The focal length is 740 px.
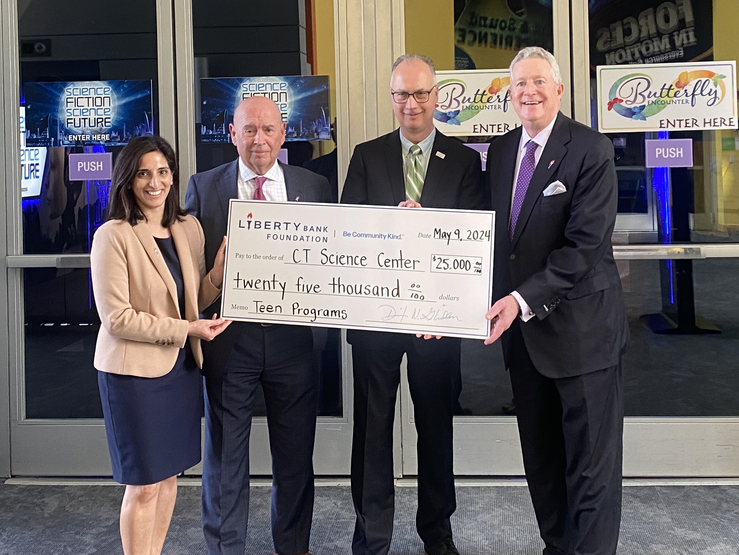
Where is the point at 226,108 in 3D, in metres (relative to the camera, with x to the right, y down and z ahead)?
(-0.74, -0.87, 3.82)

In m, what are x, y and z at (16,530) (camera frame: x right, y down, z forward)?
(-1.58, 1.13, 3.32)

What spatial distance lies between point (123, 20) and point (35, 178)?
95cm

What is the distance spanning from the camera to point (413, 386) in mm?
2868

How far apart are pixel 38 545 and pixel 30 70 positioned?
2375 millimetres

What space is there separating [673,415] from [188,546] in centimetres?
244

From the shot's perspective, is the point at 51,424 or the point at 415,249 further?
the point at 51,424

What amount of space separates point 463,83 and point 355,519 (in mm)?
2172

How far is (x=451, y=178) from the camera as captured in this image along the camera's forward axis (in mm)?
2769

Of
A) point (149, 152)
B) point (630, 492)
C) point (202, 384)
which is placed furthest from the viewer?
point (630, 492)

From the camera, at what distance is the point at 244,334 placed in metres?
2.74

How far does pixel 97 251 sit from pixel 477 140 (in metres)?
2.05

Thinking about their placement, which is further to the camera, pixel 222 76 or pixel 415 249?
pixel 222 76

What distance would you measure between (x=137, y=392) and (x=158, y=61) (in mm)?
2106

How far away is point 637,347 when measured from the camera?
3.79 meters

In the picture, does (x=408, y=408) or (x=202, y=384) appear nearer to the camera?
(x=202, y=384)

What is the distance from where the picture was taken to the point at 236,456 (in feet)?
9.01

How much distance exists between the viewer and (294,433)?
2847 mm

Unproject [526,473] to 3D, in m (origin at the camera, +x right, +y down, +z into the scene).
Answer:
(0.58, 0.72, 2.73)

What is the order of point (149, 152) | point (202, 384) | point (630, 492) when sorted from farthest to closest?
point (630, 492)
point (202, 384)
point (149, 152)

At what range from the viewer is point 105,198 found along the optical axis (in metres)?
3.91

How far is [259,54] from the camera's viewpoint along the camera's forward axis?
378 cm

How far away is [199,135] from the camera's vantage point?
12.6 feet
